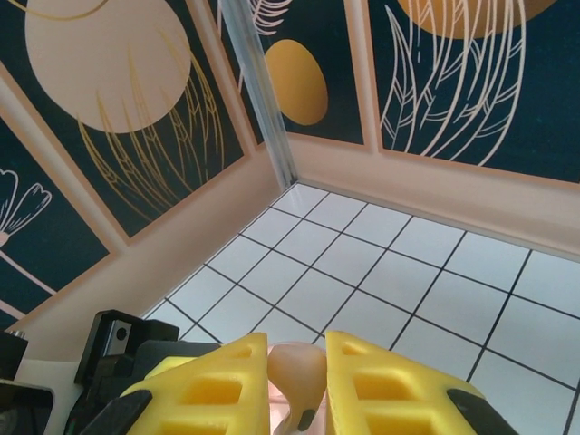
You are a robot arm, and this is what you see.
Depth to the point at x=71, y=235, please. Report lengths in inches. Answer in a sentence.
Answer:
The camera is separated from the point at x=71, y=235 by 23.6 inches.
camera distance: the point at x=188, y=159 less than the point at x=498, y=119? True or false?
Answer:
false
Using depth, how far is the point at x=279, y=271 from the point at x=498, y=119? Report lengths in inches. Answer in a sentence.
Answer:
Between the point at x=279, y=271 and the point at x=498, y=119, the distance is 16.9 inches.
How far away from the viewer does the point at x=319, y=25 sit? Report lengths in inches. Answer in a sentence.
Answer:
The point at x=319, y=25 lies at roughly 24.0 inches from the camera.
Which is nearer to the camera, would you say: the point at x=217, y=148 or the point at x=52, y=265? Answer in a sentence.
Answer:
Out of the point at x=217, y=148 and the point at x=52, y=265, closest to the camera is the point at x=52, y=265.
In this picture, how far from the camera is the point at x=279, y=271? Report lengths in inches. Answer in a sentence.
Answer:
The point at x=279, y=271 has a depth from the camera of 26.3 inches.
